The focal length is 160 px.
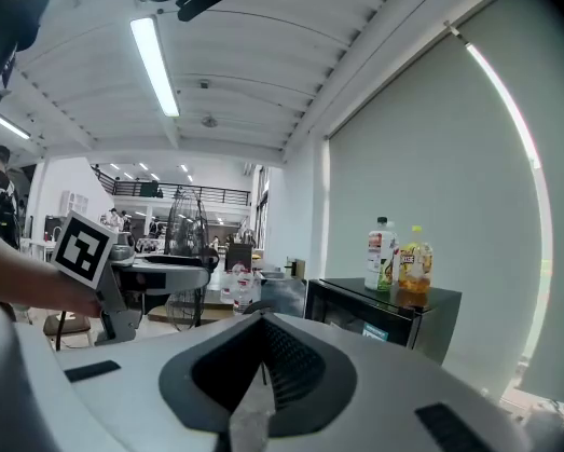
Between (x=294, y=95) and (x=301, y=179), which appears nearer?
(x=294, y=95)

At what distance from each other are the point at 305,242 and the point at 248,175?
466.9cm

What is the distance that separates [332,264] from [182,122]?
2.933 meters

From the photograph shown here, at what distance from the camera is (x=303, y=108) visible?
1929 mm

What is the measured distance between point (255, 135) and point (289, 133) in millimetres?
570

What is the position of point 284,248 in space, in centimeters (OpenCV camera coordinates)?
(3.8, 36.6, 262.9)

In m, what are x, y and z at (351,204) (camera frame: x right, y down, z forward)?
(0.678, -0.214, 1.563)

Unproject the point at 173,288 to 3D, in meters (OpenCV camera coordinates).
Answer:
(-0.116, 0.067, 0.145)

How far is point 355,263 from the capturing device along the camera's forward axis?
1417mm

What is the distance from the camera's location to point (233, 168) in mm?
5632

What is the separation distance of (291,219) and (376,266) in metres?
2.002

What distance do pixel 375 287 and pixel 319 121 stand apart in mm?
2059

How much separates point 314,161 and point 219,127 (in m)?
1.614

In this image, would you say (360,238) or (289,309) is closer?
(360,238)

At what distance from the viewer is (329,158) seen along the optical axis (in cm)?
198.7

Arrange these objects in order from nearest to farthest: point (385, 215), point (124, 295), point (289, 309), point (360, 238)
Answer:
1. point (124, 295)
2. point (385, 215)
3. point (360, 238)
4. point (289, 309)

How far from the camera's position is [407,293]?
0.393 metres

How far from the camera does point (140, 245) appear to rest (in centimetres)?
304.8

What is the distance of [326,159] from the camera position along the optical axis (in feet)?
6.513

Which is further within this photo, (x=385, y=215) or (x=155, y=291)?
(x=385, y=215)

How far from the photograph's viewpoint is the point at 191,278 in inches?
6.41

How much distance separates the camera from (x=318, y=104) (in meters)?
1.680

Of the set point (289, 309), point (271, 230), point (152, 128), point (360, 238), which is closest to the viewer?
point (360, 238)
